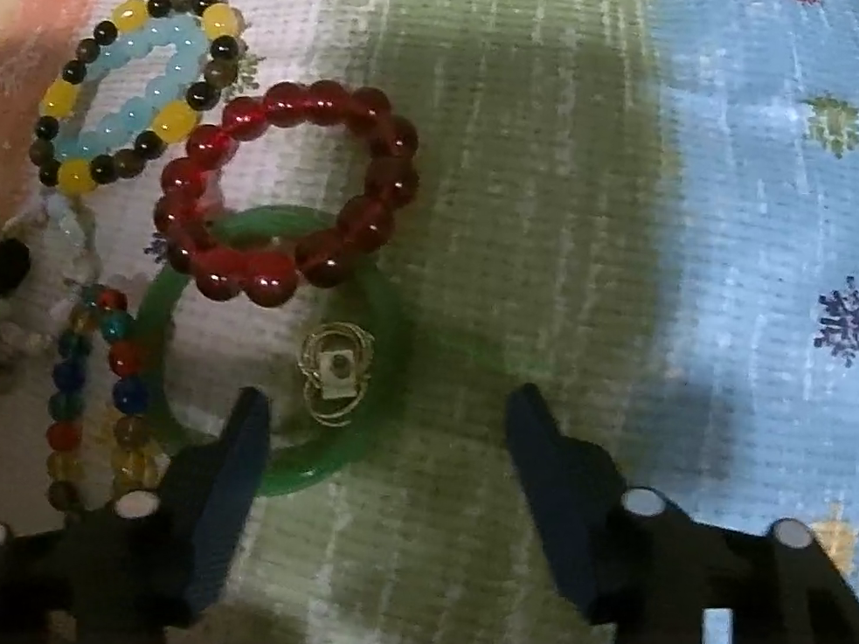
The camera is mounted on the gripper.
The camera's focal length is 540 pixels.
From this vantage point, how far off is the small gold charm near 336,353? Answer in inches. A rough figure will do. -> 5 inches.
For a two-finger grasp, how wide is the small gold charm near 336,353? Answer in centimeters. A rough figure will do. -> 2 centimeters, roughly.
